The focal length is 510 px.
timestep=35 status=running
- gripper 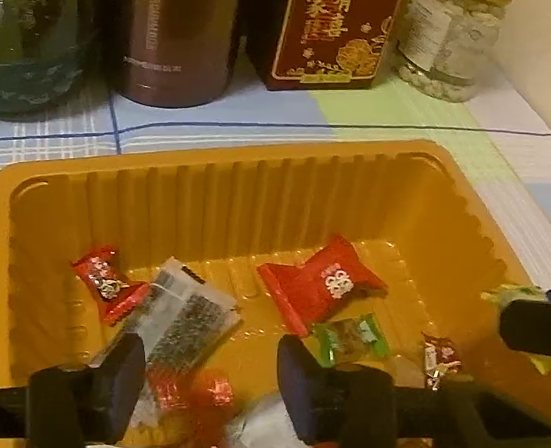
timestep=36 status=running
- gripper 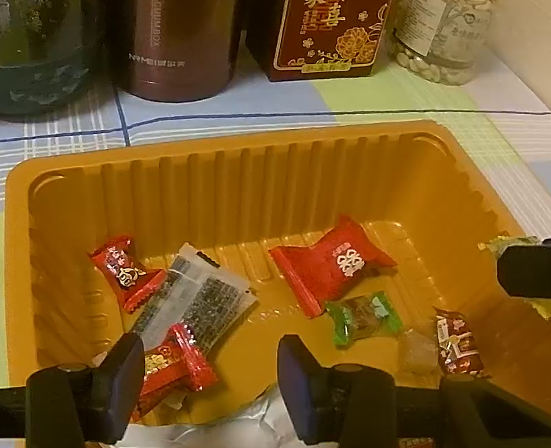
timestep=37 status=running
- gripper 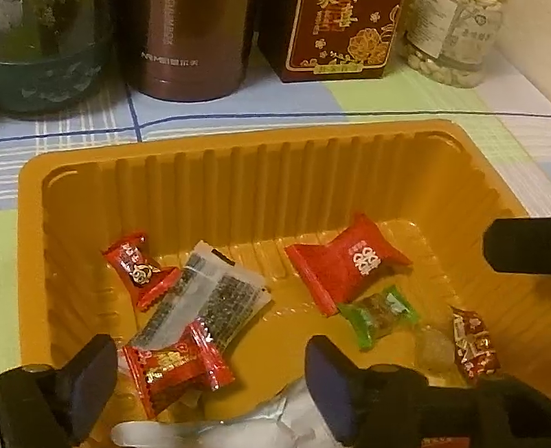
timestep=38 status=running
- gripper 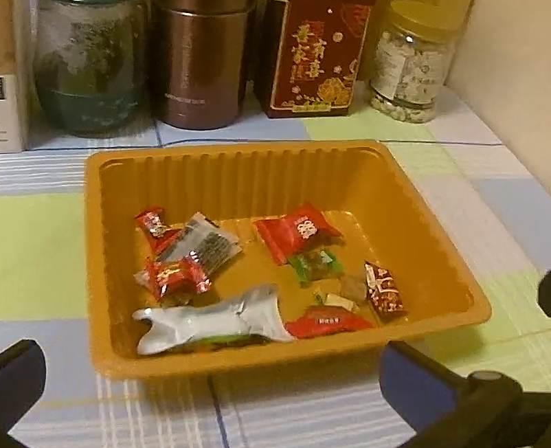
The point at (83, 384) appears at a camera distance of 31.6 cm.
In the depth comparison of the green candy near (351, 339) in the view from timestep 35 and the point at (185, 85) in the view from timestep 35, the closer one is the green candy near (351, 339) in the view from timestep 35.
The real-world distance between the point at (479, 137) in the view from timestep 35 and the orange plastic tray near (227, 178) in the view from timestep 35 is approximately 30.0 cm.
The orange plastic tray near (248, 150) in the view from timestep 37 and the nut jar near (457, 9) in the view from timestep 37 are 29.5 cm apart.
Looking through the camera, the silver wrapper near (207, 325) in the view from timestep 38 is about 34.6 cm away.
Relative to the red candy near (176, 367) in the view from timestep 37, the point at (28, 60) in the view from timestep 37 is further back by 9.3 cm.
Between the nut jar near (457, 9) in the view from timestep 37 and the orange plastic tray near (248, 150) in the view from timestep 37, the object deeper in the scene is the nut jar.
